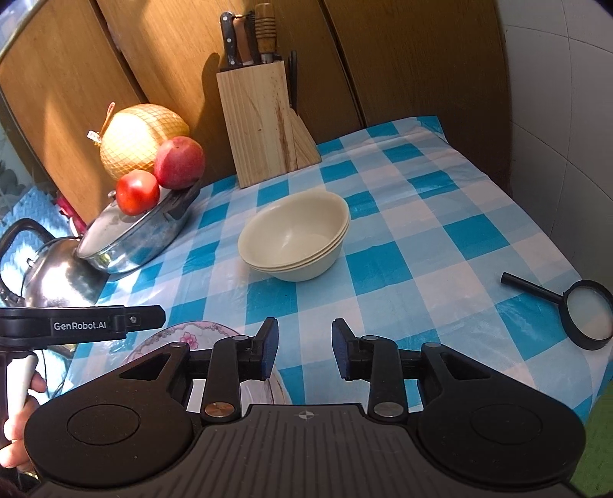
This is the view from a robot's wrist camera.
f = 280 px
Q1. How much more depth does the spot at [322, 169] have than the spot at [443, 232]? In cm, please. Round it.
A1. Looks like 19 cm.

Q2. How much more depth does the spot at [425, 207] have than the spot at [487, 372]? In cm, please. Round it.
A2. Looks like 25 cm.

Q3. How much more depth does the spot at [519, 327] have than the spot at [231, 441]? In cm, please. Round it.
A3. Looks like 13 cm.

